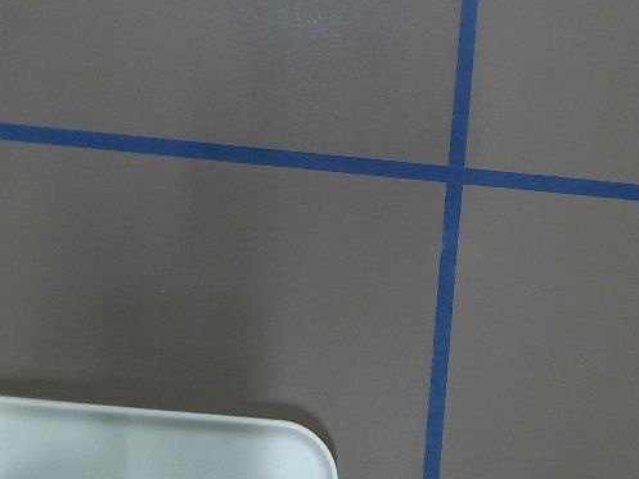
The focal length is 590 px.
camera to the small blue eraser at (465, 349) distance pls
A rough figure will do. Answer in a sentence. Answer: I can't tell, because I don't see any small blue eraser.
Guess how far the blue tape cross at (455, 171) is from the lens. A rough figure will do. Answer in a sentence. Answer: In this image, the depth of the blue tape cross at (455, 171) is roughly 14 inches.
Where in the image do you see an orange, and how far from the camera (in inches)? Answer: There isn't an orange in this view.
